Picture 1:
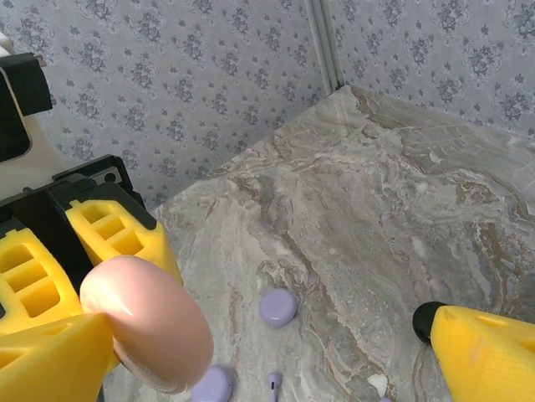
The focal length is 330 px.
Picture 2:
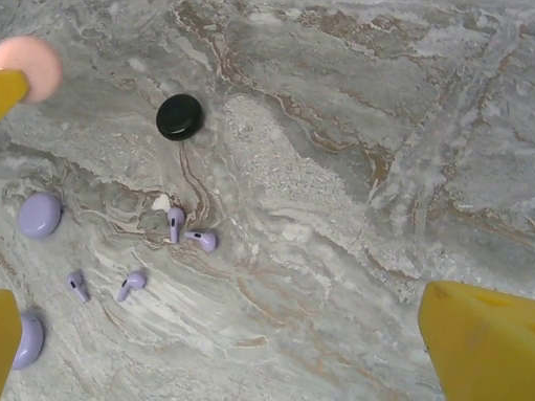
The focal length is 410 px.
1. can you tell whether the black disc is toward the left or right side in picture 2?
left
